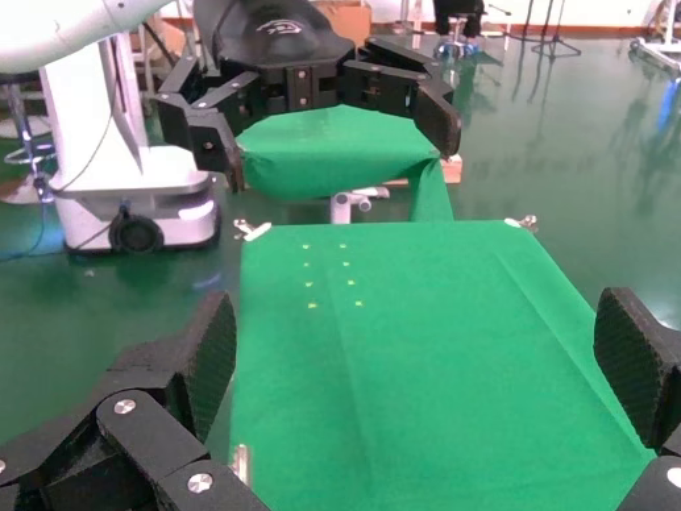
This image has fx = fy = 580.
(1) Does the spot at pixel (568, 36) appear deeper in the image than the spot at pixel (485, 171)? Return a boolean.
Solution: true
(2) Tell me the distance between the spot at pixel (568, 36) and the spot at pixel (485, 171). Use m. Round it.
Solution: About 2.8 meters.
(3) Find out if the spot at pixel (358, 410) is farther than 0.5 meters from the camera
Return a boolean.
Solution: true
(4) Quick one: depth of the spot at pixel (636, 83) (m)? Round it.
Solution: About 3.7 meters.
(5) How much more depth does the spot at pixel (571, 92) have than the spot at pixel (279, 258) (m)? Round it.
Solution: The spot at pixel (571, 92) is farther by 2.5 meters.
(6) Tell me how far into the scene the spot at pixel (632, 33) sits, measured from the camera. Use m. Round it.
Solution: Looks like 4.6 meters.
(7) Work out how far the spot at pixel (636, 83) is from the spot at pixel (632, 33). Use m. Round it.
Solution: Estimated: 1.3 meters.
